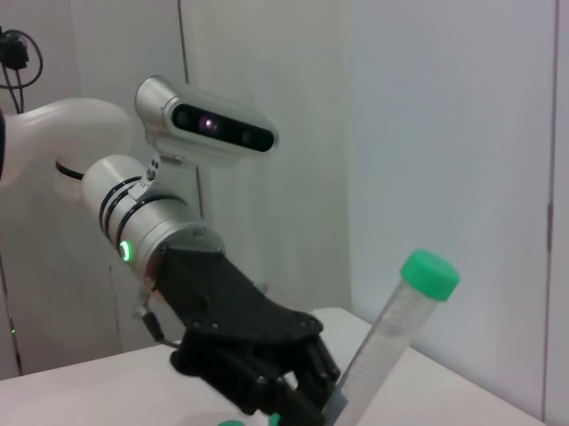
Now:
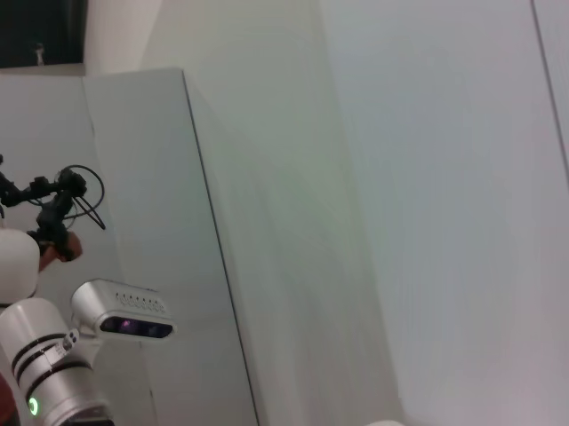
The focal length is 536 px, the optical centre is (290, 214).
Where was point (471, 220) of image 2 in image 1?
[450, 127]
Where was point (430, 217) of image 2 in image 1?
[411, 121]
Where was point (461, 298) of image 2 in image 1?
[426, 202]
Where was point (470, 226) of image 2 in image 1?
[448, 133]
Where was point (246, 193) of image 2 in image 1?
[225, 78]
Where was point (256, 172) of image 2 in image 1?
[238, 56]
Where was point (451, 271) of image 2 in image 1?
[421, 175]
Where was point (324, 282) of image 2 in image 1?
[293, 177]
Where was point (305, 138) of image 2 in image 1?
[295, 24]
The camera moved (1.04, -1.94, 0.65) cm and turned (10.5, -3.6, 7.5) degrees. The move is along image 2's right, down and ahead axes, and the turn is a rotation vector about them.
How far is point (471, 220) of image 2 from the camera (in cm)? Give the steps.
Match in image 1: (450, 127)
Lens distortion: small
With the camera's turn undone = (450, 127) rotated by (-10.5, 3.6, -7.5) degrees = (478, 203)
Parallax in y = 203 − 220 = -17 px
Pixels from centre = 203 − 214 = -11 px
Depth = (focal length × move down − pixels from centre × move ahead) / parallax = (536 × (-1.94) − (-11) × 0.65) / (-17) = (-1039.84 − (-7.15)) / (-17) = -1032.69 / (-17) = 60.7 cm
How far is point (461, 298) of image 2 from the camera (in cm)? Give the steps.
Match in image 1: (426, 202)
Lens distortion: small
With the camera's turn undone = (426, 202) rotated by (-10.5, 3.6, -7.5) degrees = (468, 281)
Parallax in y = 281 − 298 = -17 px
Pixels from centre = 281 − 214 = 67 px
Depth = (focal length × move down − pixels from centre × move ahead) / parallax = (536 × (-1.94) − 67 × 0.65) / (-17) = (-1039.84 − 43.55) / (-17) = -1083.39 / (-17) = 63.7 cm
